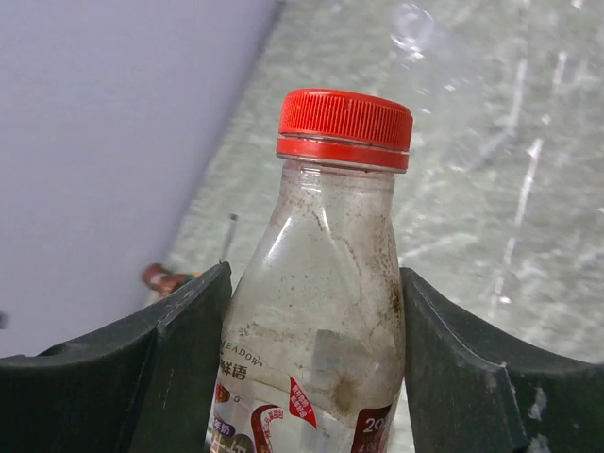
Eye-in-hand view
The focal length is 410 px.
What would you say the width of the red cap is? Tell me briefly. Side to side, the width of the red cap is about 1.8 centimeters.
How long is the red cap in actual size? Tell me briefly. Along its longest axis, the red cap measures 3.7 centimeters.
